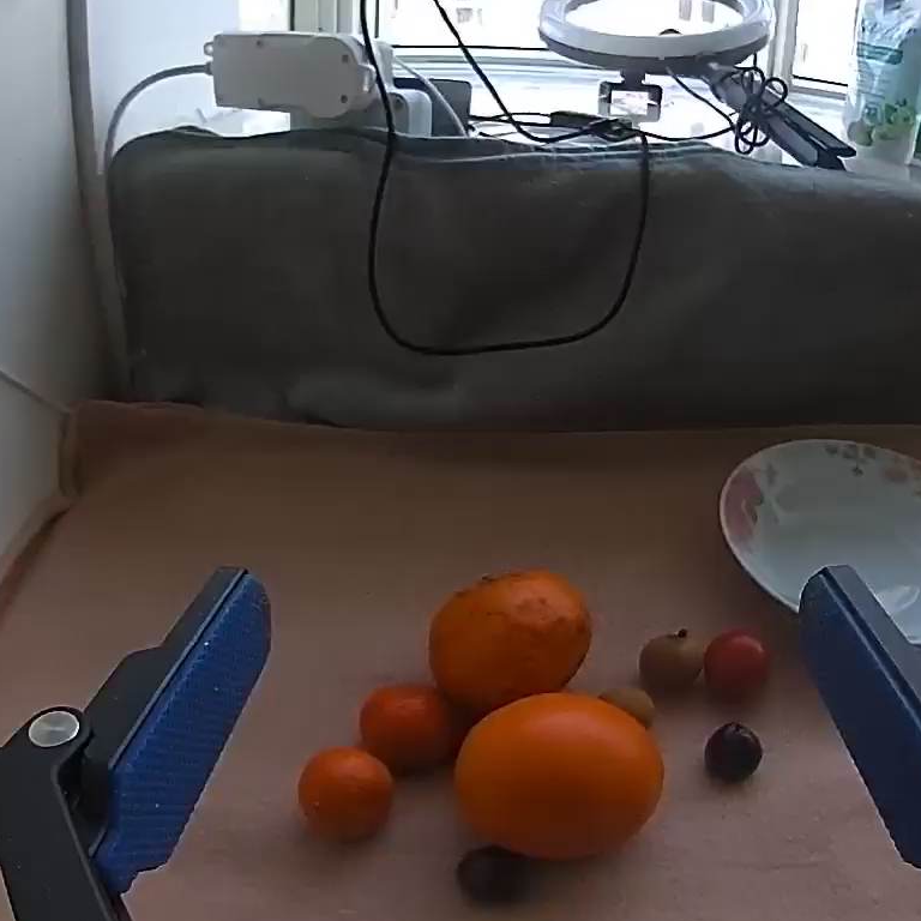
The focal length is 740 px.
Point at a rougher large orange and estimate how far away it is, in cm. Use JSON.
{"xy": [512, 638], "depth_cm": 27.5}
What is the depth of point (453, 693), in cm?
28.4
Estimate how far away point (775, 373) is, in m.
0.465
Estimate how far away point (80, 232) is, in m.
0.416
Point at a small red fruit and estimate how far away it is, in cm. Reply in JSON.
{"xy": [736, 666], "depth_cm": 30.9}
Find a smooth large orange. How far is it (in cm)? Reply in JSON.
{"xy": [558, 772], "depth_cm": 22.3}
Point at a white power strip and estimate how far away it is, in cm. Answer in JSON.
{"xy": [288, 66], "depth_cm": 41.0}
